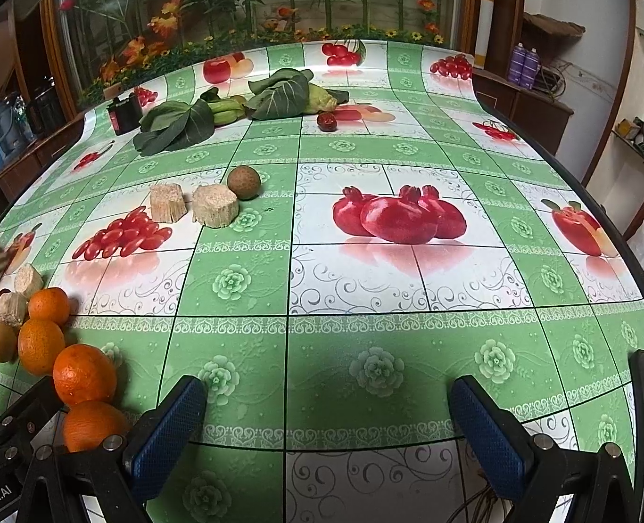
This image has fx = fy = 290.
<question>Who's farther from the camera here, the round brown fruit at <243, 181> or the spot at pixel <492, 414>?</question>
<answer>When the round brown fruit at <243, 181> and the spot at pixel <492, 414> are compared by camera distance, the farther is the round brown fruit at <243, 181>.</answer>
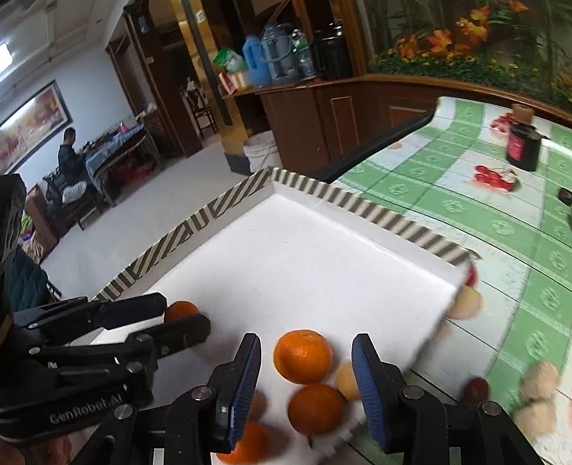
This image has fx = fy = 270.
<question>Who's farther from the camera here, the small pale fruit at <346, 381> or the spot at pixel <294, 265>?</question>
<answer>When the small pale fruit at <346, 381> and the spot at pixel <294, 265> are compared by camera distance, the farther is the spot at pixel <294, 265>.</answer>
